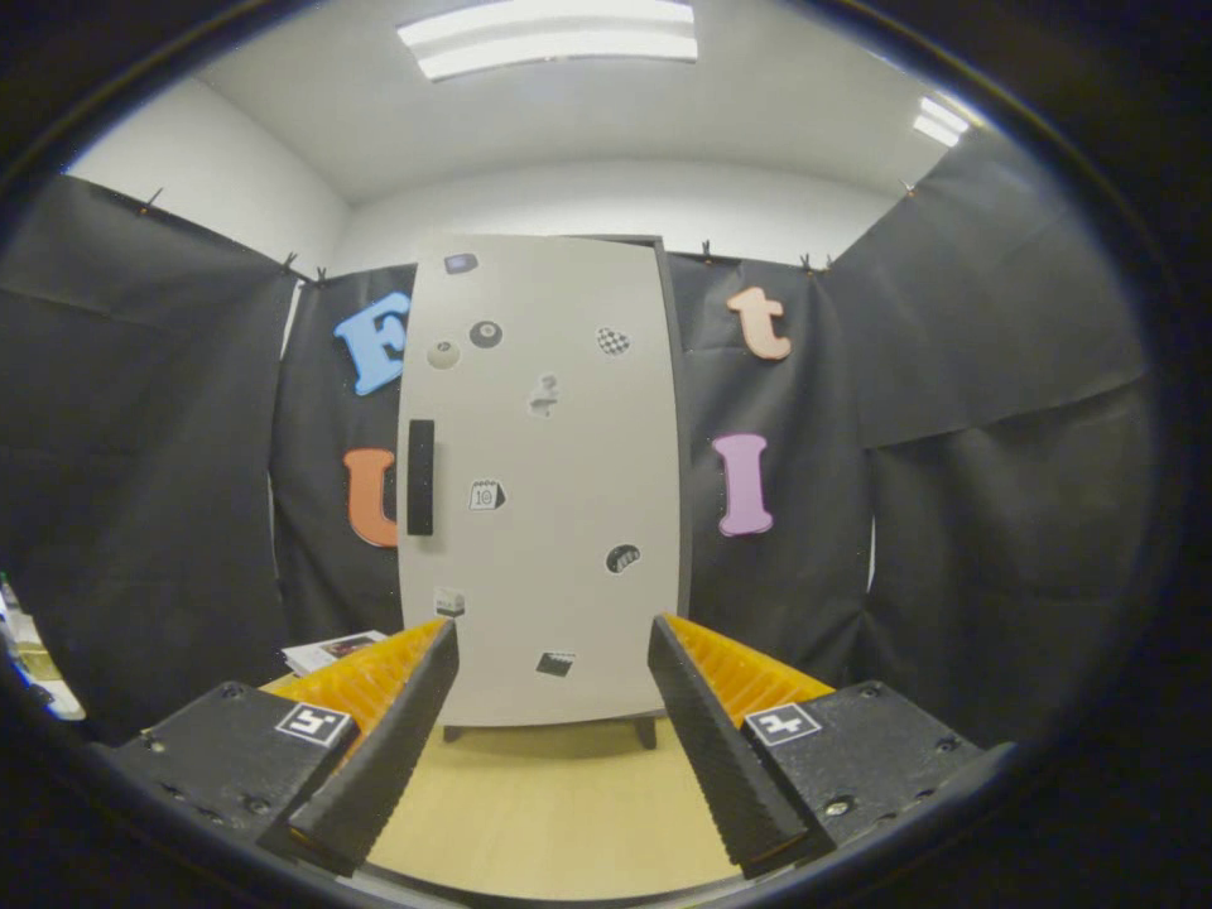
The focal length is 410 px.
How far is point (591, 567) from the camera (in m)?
0.485
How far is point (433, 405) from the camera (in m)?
0.476
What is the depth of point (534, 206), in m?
1.654
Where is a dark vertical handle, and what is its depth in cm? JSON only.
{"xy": [421, 477], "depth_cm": 45.1}
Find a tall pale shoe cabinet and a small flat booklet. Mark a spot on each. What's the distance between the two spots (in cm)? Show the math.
Tall pale shoe cabinet: pixel (547, 505), depth ~ 48.7 cm
Small flat booklet: pixel (332, 650), depth ~ 72.3 cm
Difference in the image plane ~ 60.5 cm
Depth difference = 72.3 - 48.7 = 23.6 cm
Distance = sqrt(difference in the image plane**2 + depth difference**2) = sqrt(60.5**2 + 23.6**2) = 64.9 cm
